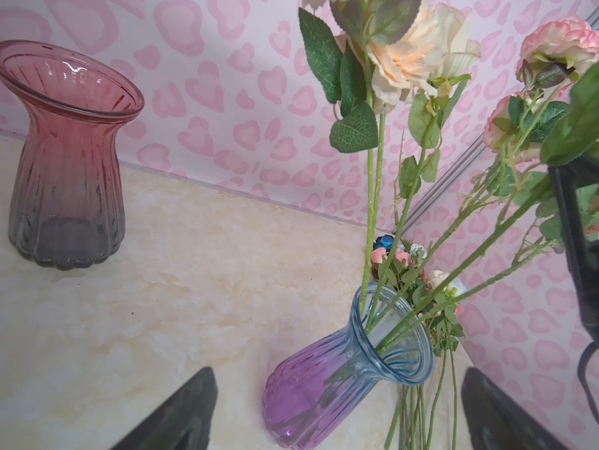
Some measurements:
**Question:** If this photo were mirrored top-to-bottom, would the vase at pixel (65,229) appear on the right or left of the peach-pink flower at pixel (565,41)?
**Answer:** left

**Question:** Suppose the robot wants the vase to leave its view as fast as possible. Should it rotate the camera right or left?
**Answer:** right

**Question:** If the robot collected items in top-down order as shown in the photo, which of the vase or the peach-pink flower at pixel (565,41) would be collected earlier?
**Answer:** the peach-pink flower

